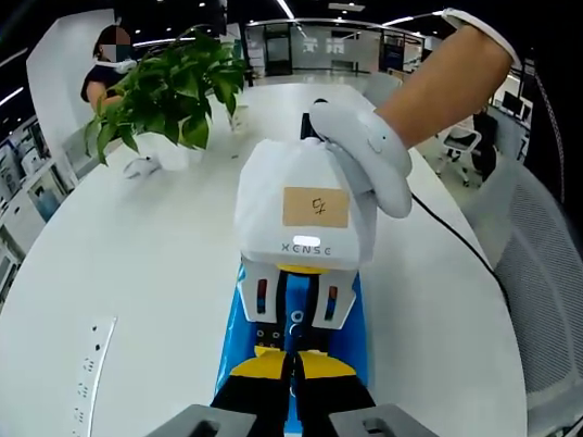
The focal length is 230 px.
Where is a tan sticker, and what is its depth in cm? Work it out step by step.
Position in the image: (309, 207)
Edges: (284, 206), (348, 208)
Span in the image = sqrt((348 - 284)**2 + (208 - 206)**2) = 64 px
True span ~ 2.5 cm
Depth = focal length * true span / span in the image = 230 * 2.5 / 64 = 9.0 cm
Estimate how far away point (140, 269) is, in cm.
30.1
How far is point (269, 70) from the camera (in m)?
4.674
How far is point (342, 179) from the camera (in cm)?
8.9
